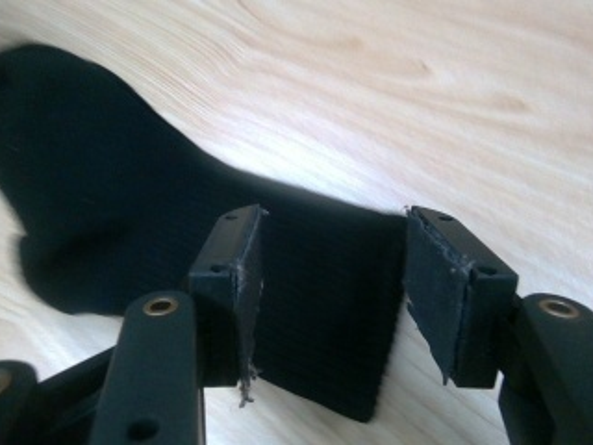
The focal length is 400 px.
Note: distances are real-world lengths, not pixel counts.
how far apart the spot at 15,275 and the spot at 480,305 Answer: 7.6 in
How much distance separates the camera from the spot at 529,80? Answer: 7.8 in
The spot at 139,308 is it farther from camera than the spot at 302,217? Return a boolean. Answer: false
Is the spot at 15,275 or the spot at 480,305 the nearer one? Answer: the spot at 480,305
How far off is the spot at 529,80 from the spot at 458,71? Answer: 1.3 in
